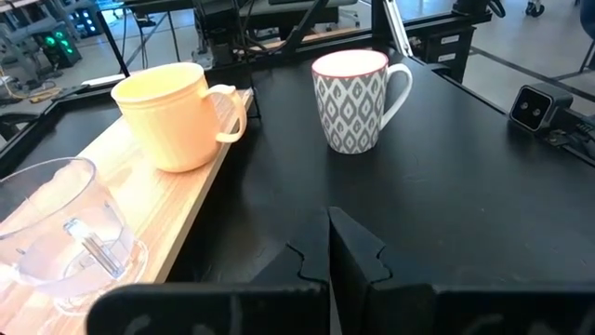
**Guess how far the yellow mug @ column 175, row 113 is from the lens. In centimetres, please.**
26.9 centimetres

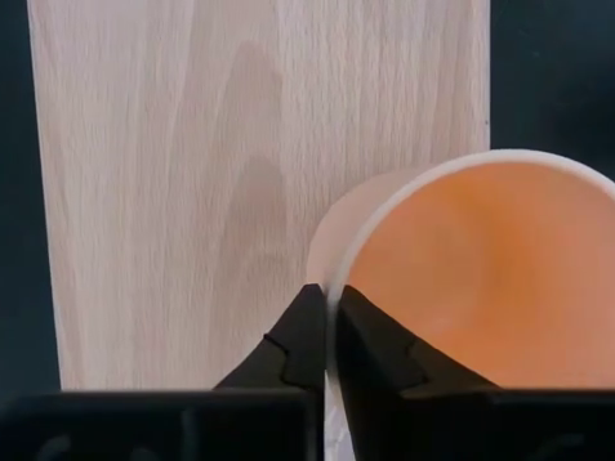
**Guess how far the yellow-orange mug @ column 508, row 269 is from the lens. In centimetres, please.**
14.4 centimetres

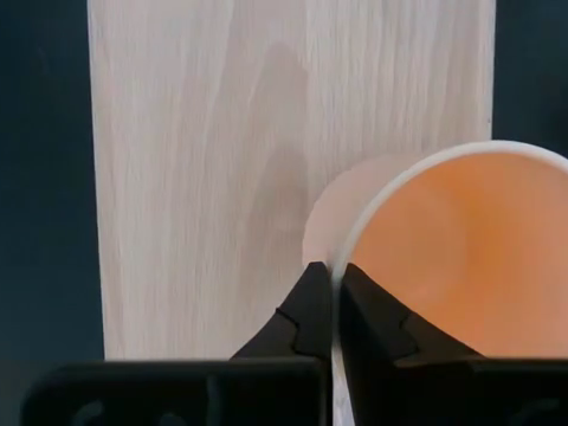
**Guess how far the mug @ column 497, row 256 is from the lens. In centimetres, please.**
13.9 centimetres

